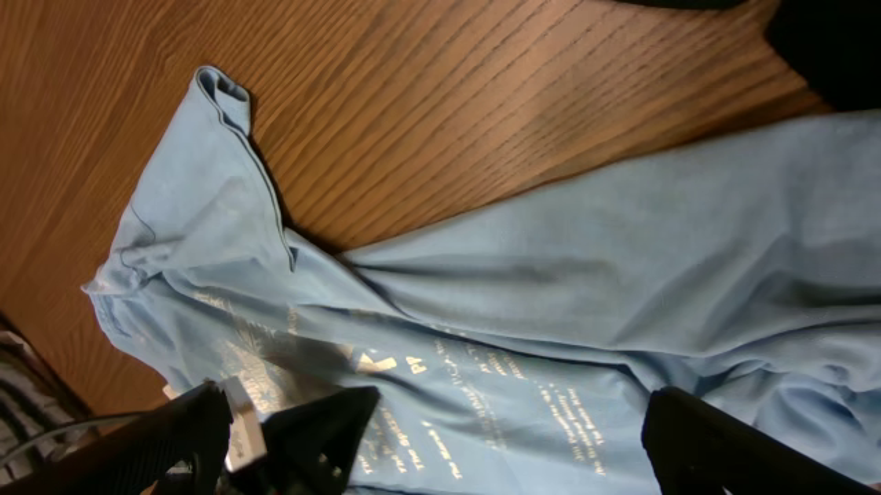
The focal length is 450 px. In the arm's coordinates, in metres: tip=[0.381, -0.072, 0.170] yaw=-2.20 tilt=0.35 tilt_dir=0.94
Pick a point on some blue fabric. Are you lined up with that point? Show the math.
Blue fabric: at (677, 270)
Where the gripper would land: (547, 185)
Offset right in the picture ≈ 0.073 m
Offset up in the picture ≈ -0.038 m
Picture right, in the arm's axes = (cos(yaw), sin(yaw)) = (cos(-2.20), sin(-2.20)) = (-0.589, -0.808)
Picture up, in the arm's axes = (-sin(yaw), cos(yaw)) = (0.808, -0.589)
Move = offset right * picture right + offset up * picture up = 0.073 * (-0.589, -0.808) + (-0.038) * (0.808, -0.589) = (-0.074, -0.037) m
New position = tip + move = (0.381, -0.072) + (-0.074, -0.037) = (0.307, -0.109) m
Length of the move = sqrt((-0.074)^2 + (-0.037)^2) = 0.083 m
Lined up (within 0.02 m)? 0.083 >= 0.02, so no
